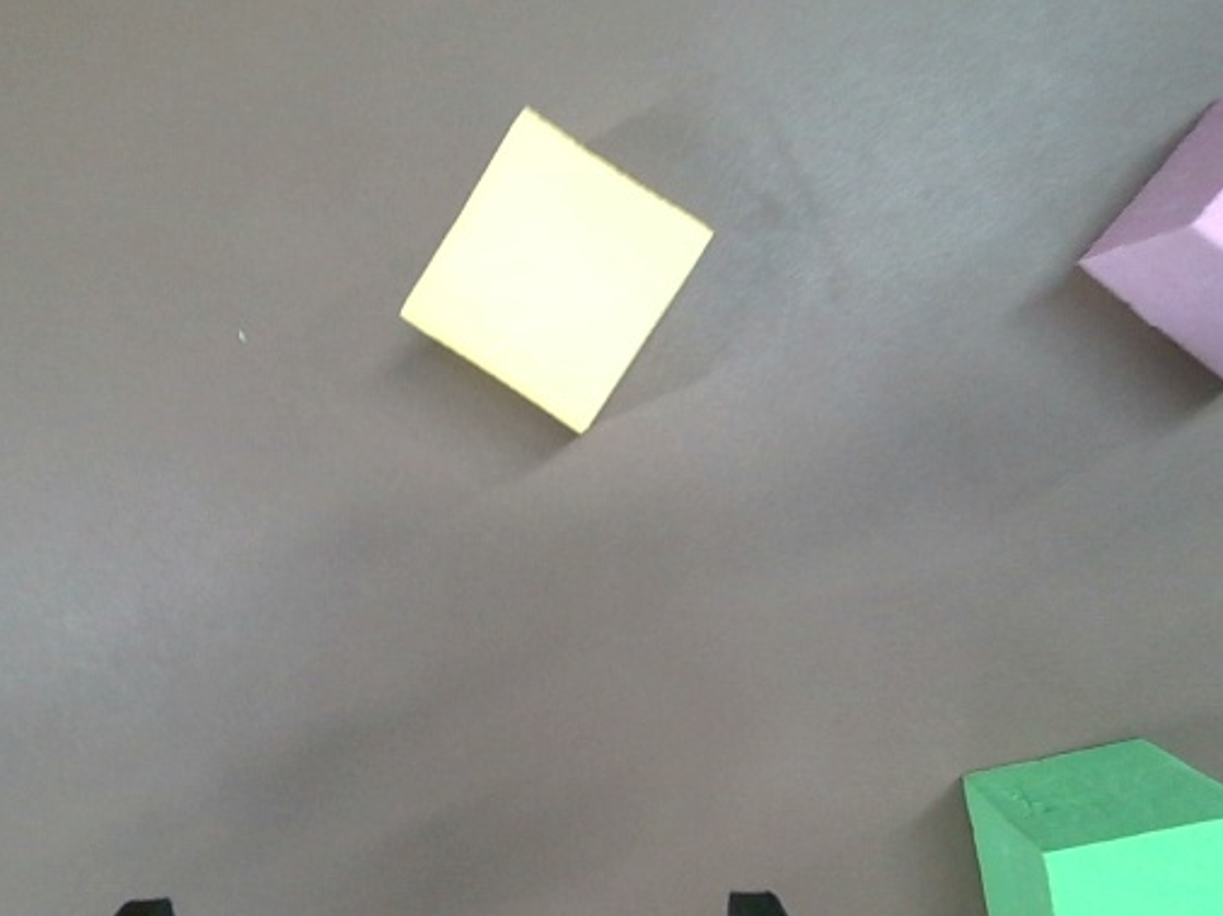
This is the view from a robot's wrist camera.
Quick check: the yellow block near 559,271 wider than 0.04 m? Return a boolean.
True
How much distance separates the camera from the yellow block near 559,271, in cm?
Approximately 24.9 cm.
